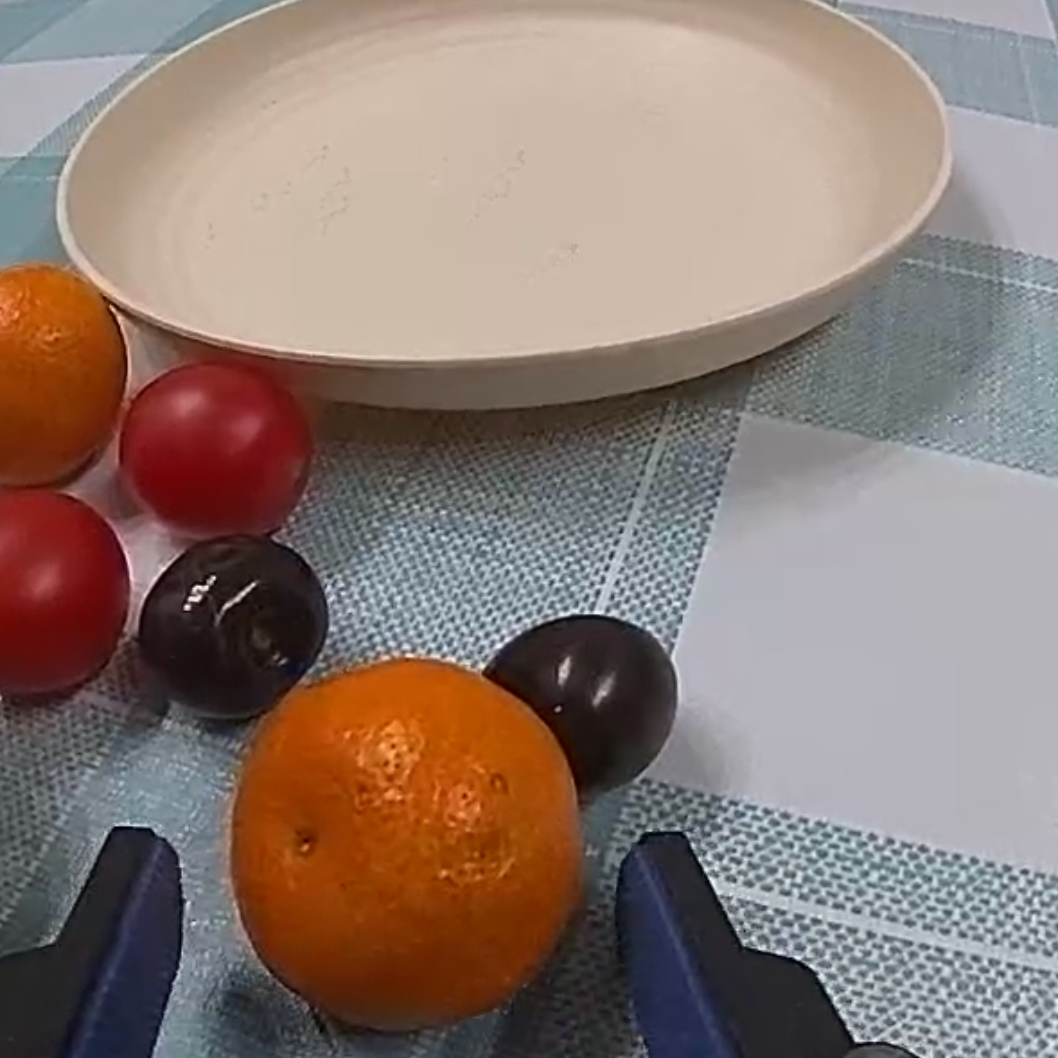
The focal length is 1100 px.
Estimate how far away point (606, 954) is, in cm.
12.8
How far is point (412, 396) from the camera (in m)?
0.171
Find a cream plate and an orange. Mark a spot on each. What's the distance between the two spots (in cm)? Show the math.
Cream plate: pixel (476, 182), depth ≈ 24.2 cm
Orange: pixel (406, 807), depth ≈ 10.5 cm
Offset in the image plane ≈ 11.7 cm
Depth offset = 24.2 - 10.5 = 13.7 cm
Total distance = √(offset in the image plane² + depth offset²) = √(11.7² + 13.7²) = 18.0 cm
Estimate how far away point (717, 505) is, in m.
0.172
